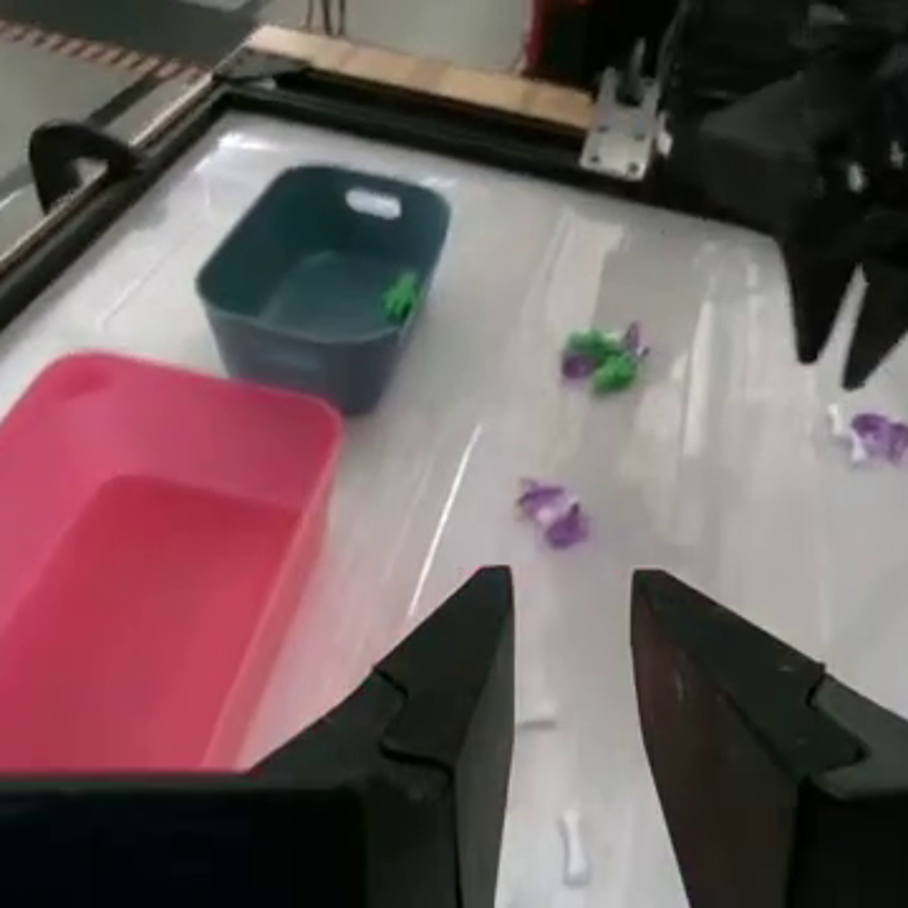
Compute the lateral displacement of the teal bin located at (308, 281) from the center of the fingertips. left 0.129 metres
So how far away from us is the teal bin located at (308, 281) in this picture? about 0.496 metres
